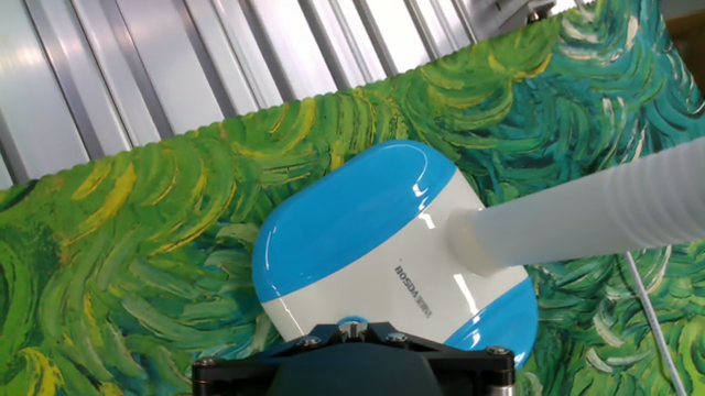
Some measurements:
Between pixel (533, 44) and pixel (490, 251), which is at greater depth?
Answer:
pixel (533, 44)
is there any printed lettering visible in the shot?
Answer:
Yes, there is.
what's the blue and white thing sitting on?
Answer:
It's sitting on a green painted-swirl cloth or mat.
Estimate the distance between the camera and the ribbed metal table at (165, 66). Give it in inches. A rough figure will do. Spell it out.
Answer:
twelve inches
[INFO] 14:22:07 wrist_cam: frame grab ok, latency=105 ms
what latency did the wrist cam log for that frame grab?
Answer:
105 ms
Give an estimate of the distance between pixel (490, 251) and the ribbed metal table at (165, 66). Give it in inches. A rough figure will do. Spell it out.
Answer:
nine inches
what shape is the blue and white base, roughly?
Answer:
Rounded rectangle
